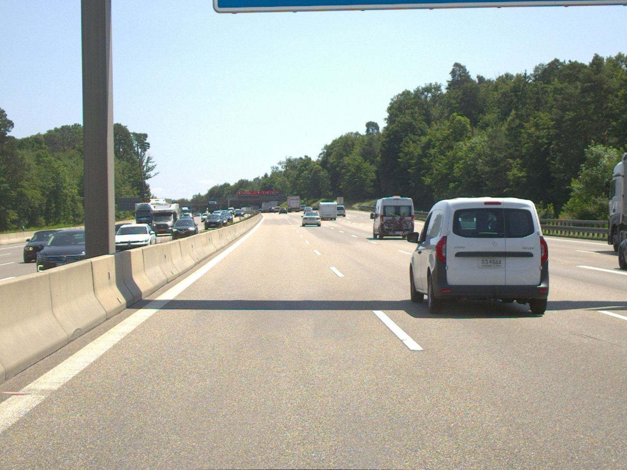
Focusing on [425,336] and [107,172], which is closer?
[425,336]

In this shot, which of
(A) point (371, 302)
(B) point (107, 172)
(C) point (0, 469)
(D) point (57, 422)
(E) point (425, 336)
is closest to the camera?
(C) point (0, 469)

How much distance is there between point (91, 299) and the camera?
1764 cm

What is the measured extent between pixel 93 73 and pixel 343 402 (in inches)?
605

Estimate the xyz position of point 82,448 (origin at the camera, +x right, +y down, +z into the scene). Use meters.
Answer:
(-1.48, 1.37, 8.63)

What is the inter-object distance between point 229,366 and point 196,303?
8.90 metres

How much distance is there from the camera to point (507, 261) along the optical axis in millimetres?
18983

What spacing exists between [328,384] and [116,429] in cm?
298

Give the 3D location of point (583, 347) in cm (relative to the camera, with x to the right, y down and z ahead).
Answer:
(307, 127, 1531)

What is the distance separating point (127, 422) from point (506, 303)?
423 inches

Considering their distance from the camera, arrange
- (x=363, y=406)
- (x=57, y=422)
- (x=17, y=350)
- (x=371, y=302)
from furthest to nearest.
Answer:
(x=371, y=302), (x=17, y=350), (x=363, y=406), (x=57, y=422)

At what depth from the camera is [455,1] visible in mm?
24495

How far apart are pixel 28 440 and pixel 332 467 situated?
2183mm

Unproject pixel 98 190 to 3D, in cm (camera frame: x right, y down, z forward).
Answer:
(-397, -82, 2468)

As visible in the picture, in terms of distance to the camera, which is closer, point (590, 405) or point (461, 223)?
point (590, 405)

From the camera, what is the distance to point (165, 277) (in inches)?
1052

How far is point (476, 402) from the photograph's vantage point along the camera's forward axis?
429 inches

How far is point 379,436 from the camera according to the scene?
30.1 feet

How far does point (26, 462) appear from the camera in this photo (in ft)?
26.7

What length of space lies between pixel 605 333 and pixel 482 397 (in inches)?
255

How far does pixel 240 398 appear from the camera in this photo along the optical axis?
11.0 meters

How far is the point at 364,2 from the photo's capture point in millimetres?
24470
